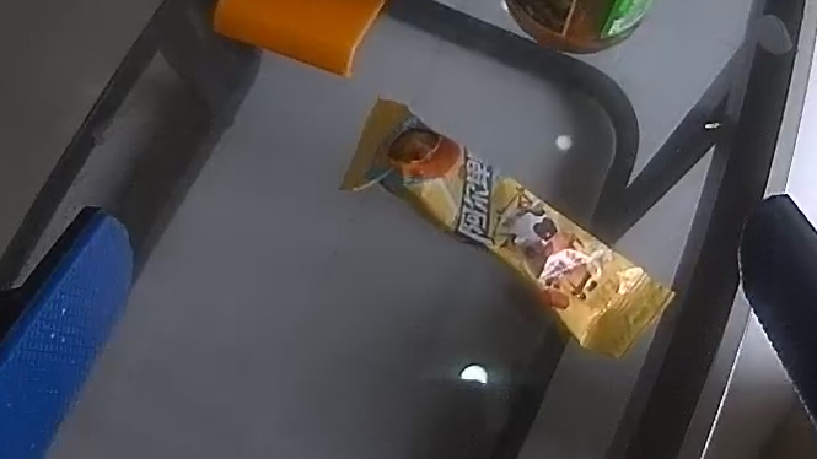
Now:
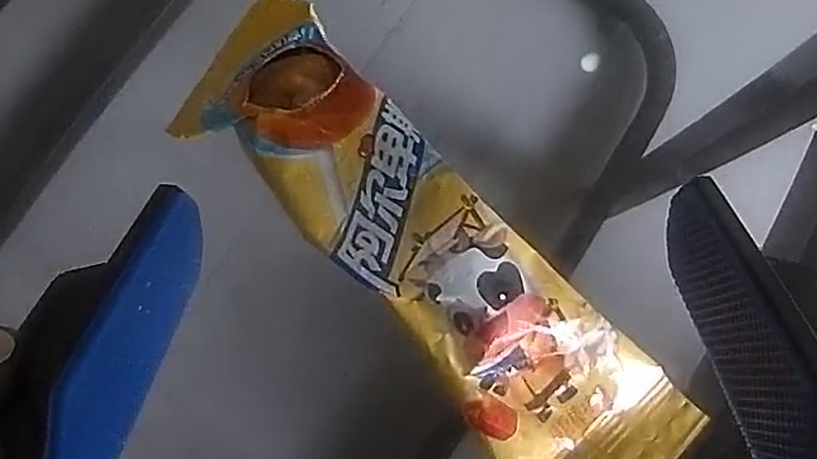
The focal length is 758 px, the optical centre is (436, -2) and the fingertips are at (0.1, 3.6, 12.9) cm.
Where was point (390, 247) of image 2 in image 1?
[485, 220]
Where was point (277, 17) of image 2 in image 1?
[390, 115]
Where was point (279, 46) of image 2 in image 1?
[399, 129]
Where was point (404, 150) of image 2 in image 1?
[482, 170]
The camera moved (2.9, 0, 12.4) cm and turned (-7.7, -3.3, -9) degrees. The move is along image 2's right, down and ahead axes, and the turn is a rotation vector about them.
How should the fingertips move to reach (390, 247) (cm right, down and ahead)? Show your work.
In image 1: (485, 220)
Lens distortion: small
Without the rotation = (485, 220) rotated by (7.7, 3.3, 9) degrees = (500, 122)
Parallax in y = 122 - 247 = -125 px
Pixels from centre = 122 - (-2) = 124 px
Depth = (focal length × move down - pixels from centre × move ahead) / parallax = (758 × 0 - 124 × 12.4) / (-125) = (0 - 1537.6) / (-125) = -1537.6 / (-125) = 12.3 cm
Right of the camera ≈ -0.8 cm
Down from the camera ≈ 4.2 cm
From the fingertips = (right, down, depth) - fingertips = (-0.8, 4.2, 12.3) - (0.1, 3.6, 12.9) = (-0.9, 0.6, -0.6) cm
Between the fingers? yes
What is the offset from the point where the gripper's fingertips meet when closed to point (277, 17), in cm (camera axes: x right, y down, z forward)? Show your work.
In image 1: (390, 115)
Lens distortion: small
Without the rotation = (390, 115) rotated by (7.7, 3.3, 9) degrees = (424, 7)
Parallax in x = 424 - 277 = 147 px
Pixels from centre = 424 - 436 = -12 px
Depth = (focal length × move right - pixels from centre × move ahead) / parallax = (758 × 2.9 - (-12) × 12.4) / 147 = (2198.2 - (-148.8)) / 147 = 2347 / 147 = 16.0 cm
Right of the camera = (x - centre x) × depth / focal length = (277 - 436) × 16.0 / 758 = -3.4 cm
Down from the camera = (y - centre y) × depth / focal length = (17 - (-2)) × 16.0 / 758 = 0.4 cm
From the fingertips = (right, down, depth) - fingertips = (-3.4, 0.4, 16.0) - (0.1, 3.6, 12.9) = (-3.5, -3.2, 3.1) cm
Between the fingers? no
